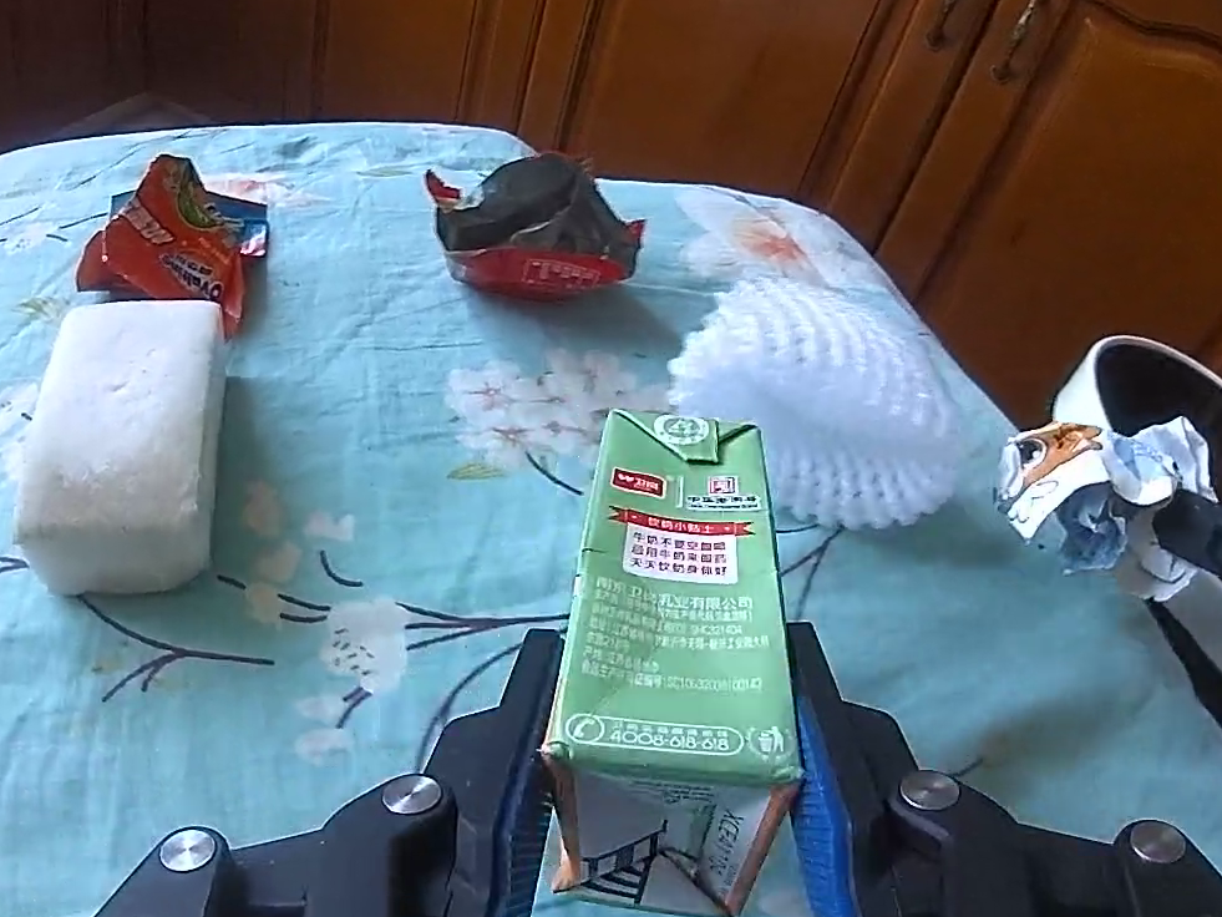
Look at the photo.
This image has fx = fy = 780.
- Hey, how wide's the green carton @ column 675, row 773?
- ~0.030 m
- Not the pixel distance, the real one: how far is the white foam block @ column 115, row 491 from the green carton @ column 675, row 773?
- ~0.149 m
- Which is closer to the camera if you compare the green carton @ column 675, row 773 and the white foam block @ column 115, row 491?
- the green carton
